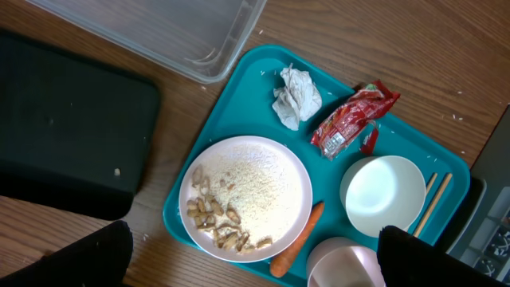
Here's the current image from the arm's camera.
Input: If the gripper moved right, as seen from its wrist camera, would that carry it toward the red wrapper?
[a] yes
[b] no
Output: a
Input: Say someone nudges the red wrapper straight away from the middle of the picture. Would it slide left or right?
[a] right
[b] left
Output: a
